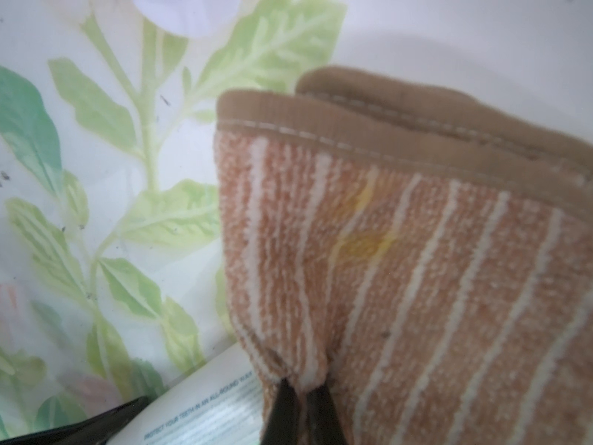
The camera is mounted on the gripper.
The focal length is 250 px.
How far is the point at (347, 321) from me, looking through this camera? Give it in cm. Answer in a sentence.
The point at (347, 321) sits about 8.2 centimetres away.
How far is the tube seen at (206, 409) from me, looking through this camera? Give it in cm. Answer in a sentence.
The tube seen at (206, 409) sits about 10.7 centimetres away.
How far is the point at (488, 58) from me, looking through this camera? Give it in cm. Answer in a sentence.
The point at (488, 58) sits about 7.8 centimetres away.
